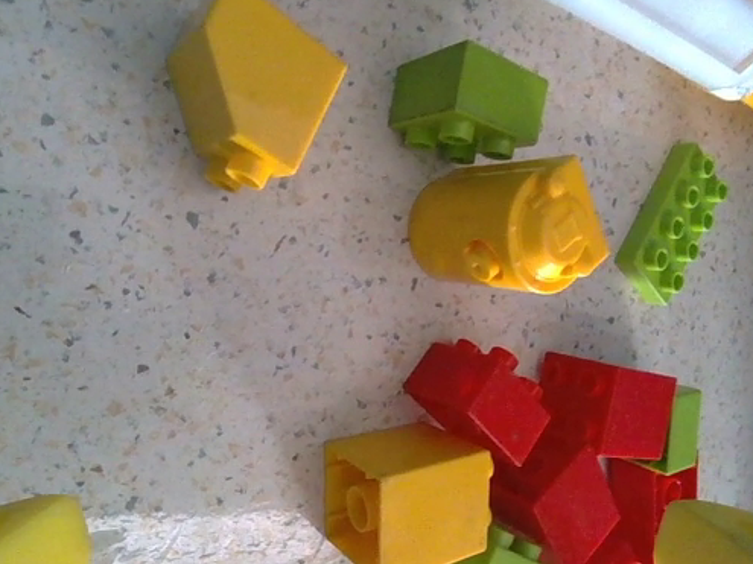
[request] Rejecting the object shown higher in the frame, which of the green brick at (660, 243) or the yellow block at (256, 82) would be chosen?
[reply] The green brick
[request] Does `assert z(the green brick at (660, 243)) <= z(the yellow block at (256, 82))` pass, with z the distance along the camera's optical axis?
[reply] No
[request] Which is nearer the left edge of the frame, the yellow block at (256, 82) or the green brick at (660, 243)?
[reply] The yellow block
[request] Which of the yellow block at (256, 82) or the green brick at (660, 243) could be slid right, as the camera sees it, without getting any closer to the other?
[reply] The green brick
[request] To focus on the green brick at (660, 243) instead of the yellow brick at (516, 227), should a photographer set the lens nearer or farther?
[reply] Farther
